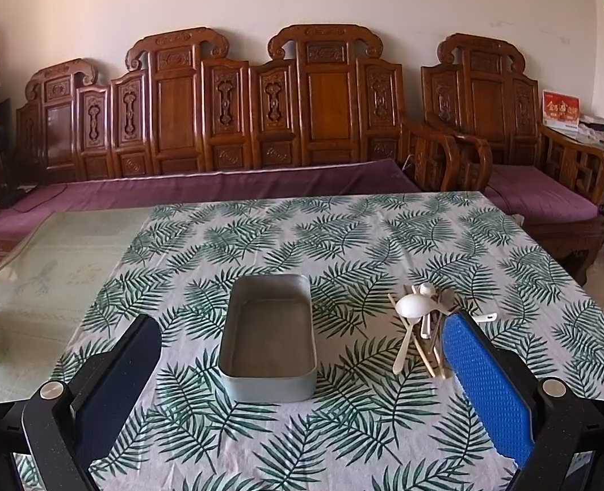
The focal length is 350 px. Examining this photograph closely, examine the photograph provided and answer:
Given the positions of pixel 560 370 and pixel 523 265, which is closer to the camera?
pixel 560 370

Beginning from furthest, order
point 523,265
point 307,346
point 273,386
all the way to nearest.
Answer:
1. point 523,265
2. point 307,346
3. point 273,386

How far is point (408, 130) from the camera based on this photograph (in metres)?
1.397

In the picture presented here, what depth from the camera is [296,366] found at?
46.4 cm

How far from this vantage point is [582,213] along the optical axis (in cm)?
104.8

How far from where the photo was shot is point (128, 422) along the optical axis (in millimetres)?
369

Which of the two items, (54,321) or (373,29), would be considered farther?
(373,29)

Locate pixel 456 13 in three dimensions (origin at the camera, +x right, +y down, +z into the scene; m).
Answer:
(0.764, -1.121, 1.310)

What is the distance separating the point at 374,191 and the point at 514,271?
2.294ft

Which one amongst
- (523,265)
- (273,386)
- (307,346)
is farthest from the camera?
(523,265)

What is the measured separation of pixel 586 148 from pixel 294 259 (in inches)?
56.01

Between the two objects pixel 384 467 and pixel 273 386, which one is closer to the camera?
pixel 384 467

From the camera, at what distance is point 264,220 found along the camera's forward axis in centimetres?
84.2

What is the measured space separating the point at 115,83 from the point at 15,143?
76.4cm

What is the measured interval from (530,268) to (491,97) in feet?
4.023

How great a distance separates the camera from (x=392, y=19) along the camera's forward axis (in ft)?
4.411

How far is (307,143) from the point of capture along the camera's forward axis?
59.66 inches

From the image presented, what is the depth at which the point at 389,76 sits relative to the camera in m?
1.426

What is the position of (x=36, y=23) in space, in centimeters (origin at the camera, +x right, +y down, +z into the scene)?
(-149.2, -118.8, 120.9)

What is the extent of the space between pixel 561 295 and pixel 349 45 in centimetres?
133.5

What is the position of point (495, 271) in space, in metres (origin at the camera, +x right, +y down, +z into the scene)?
(0.389, 0.058, 0.628)

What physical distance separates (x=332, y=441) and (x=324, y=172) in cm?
120.2

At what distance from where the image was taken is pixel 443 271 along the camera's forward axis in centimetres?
63.7
